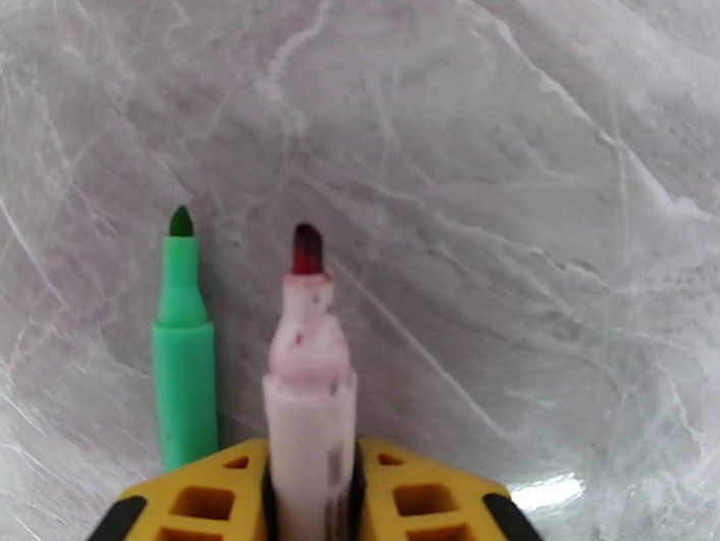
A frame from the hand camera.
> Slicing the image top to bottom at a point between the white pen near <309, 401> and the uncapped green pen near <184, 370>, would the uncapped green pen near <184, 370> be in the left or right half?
Left
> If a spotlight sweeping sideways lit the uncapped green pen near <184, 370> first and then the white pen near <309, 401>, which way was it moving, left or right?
Right
